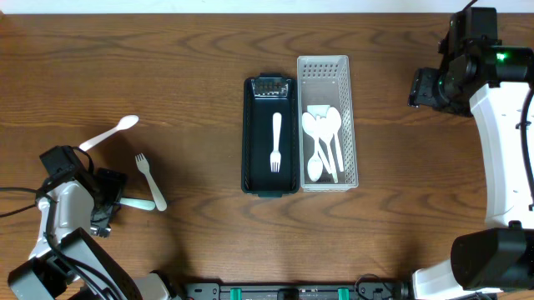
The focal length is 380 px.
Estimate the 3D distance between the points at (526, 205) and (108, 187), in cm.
72.3
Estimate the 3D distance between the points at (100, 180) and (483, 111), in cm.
70.6
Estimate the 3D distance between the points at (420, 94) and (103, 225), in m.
0.663
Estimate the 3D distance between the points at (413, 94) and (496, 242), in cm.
34.6
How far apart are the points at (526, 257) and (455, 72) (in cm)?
24.9
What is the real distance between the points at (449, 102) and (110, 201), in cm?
65.8
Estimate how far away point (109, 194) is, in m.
0.772
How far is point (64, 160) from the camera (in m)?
0.678
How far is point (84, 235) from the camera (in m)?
0.445
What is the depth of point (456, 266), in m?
0.496
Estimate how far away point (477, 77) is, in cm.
48.5
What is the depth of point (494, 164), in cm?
45.9
